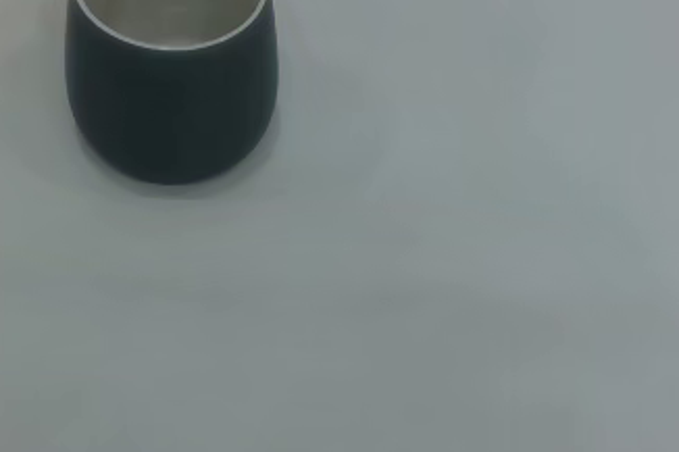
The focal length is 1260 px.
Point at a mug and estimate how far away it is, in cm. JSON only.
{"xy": [169, 23], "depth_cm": 59.4}
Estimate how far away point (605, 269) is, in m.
0.572
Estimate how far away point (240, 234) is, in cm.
57.0
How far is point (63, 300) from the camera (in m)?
0.546
